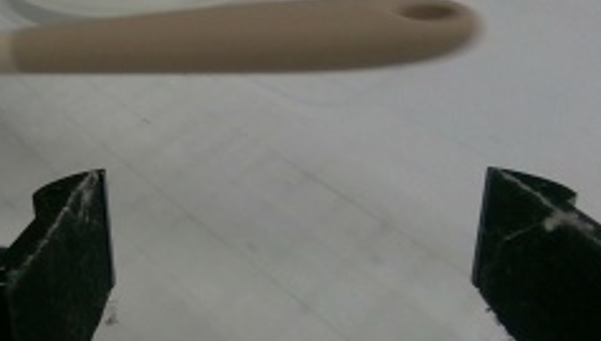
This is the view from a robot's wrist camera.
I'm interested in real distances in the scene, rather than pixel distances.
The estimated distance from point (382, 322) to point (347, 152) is eight centimetres.
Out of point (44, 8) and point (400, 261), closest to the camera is point (400, 261).
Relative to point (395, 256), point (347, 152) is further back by four centimetres.
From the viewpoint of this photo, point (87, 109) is twenty-five centimetres away.
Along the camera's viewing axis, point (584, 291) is eight centimetres out.
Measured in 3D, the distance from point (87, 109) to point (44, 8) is nine centimetres.
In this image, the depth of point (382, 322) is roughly eighteen centimetres.
